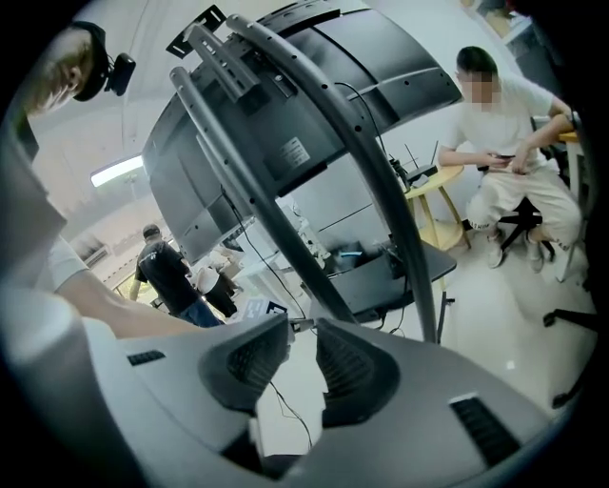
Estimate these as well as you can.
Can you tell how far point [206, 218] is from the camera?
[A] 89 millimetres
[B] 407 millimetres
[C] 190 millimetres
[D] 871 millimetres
B
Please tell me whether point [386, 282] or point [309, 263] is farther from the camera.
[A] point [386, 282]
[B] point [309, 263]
A
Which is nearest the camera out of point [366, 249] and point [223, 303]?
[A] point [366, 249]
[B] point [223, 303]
A
